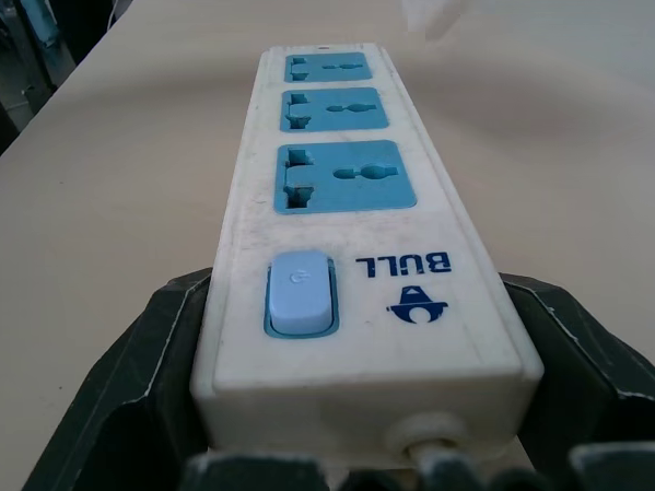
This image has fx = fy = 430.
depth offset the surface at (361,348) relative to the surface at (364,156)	-1.8 in
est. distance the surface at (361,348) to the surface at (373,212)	1.4 in
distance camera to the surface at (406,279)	3.1 in
